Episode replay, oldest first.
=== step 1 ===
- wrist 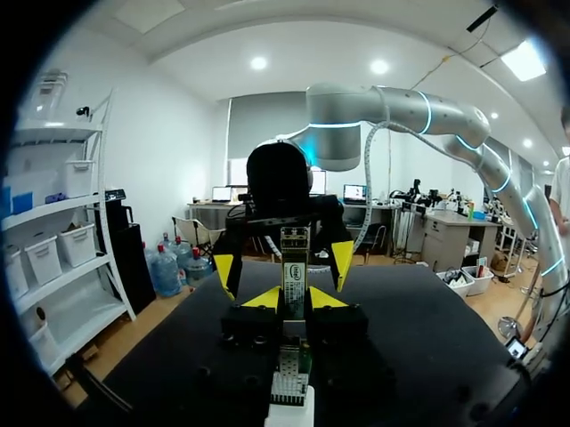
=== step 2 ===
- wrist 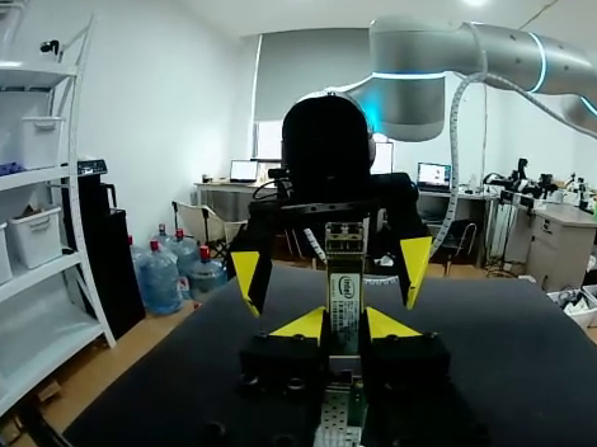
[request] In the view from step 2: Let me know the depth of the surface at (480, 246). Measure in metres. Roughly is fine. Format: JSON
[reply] {"result_m": 2.1}
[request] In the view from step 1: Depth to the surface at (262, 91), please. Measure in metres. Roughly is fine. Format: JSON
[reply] {"result_m": 2.5}
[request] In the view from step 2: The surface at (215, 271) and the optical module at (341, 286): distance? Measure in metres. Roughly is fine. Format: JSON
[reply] {"result_m": 1.5}
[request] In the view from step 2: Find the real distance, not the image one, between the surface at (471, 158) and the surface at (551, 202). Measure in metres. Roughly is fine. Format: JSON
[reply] {"result_m": 1.0}
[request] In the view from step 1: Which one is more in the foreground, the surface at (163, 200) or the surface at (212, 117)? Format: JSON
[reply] {"result": "surface at (163, 200)"}
